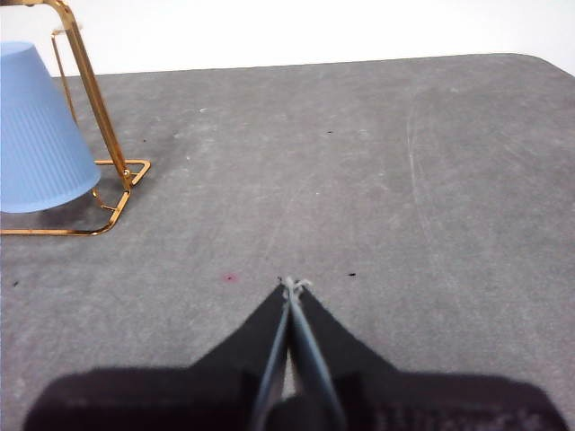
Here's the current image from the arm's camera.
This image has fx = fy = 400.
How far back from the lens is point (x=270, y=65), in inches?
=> about 27.9 in
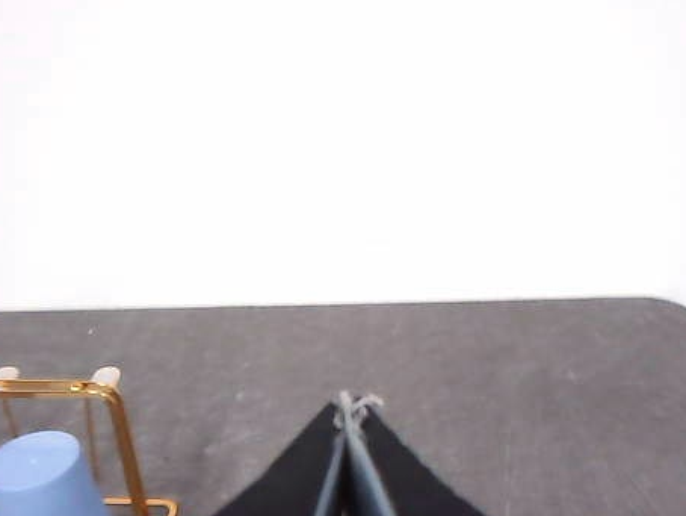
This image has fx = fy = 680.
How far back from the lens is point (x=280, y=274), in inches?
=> about 33.8 in
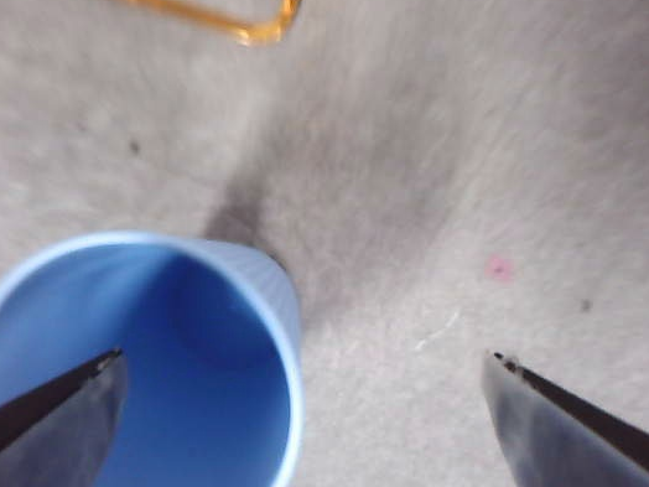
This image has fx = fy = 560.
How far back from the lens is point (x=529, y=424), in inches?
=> about 4.4 in
